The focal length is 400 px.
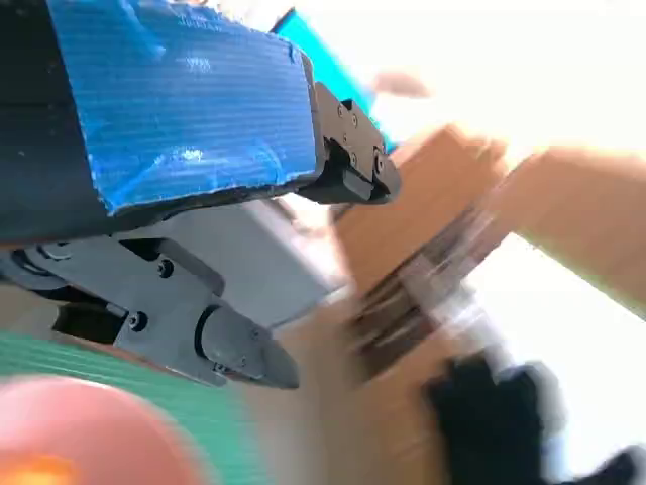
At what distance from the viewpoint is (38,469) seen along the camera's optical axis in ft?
0.879

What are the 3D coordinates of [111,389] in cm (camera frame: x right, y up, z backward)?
(-15.8, -10.9, -29.5)

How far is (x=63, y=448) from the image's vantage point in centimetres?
28.1

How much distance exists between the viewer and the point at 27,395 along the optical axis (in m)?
0.255

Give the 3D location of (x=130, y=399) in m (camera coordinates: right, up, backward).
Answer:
(-0.149, -0.120, -0.306)

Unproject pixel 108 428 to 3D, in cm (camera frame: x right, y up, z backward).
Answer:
(-16.0, -13.8, -29.5)

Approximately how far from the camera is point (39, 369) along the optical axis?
0.363 m

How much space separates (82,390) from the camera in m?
0.280

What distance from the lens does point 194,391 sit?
1.736ft

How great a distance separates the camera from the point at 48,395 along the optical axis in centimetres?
26.5

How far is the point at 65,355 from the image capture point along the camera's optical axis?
15.58 inches

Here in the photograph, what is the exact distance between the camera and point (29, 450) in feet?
0.879
